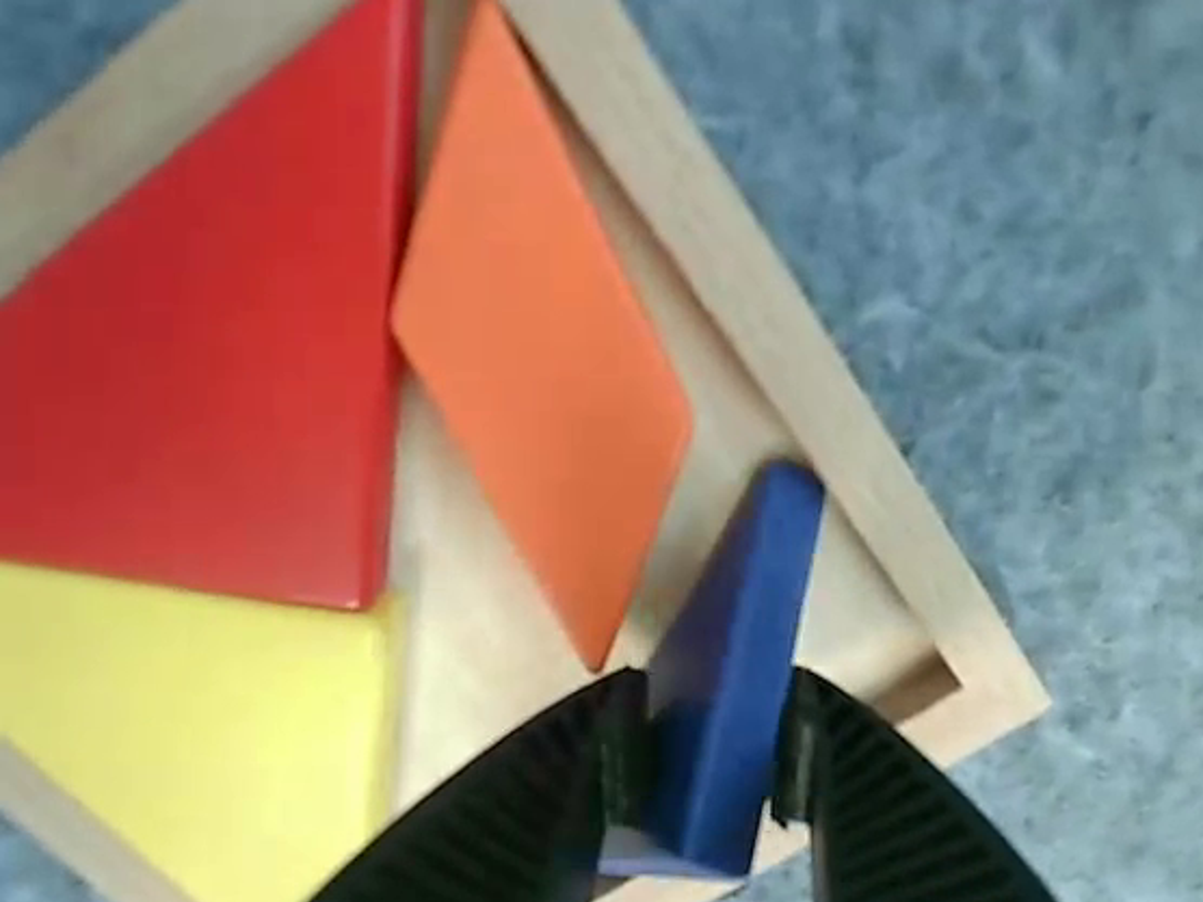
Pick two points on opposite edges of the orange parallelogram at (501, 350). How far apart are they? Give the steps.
True size ≈ 2.5 cm
Opposite edges: (425, 385), (634, 290)
Apparent size = √((634 - 425)² + (385 - 290)²) = 230 px
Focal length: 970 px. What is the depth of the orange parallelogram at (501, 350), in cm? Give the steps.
Distance from the camera = focal length · true size / apparent size = 970 · 2.5 / 230 = 10.5 cm
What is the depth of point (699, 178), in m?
0.103
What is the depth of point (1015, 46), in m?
0.106
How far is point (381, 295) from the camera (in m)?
0.104
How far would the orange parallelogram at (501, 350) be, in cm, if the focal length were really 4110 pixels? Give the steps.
Distance from the camera = focal length · true size / apparent size = 4110 · 2.5 / 230 = 44.7 cm
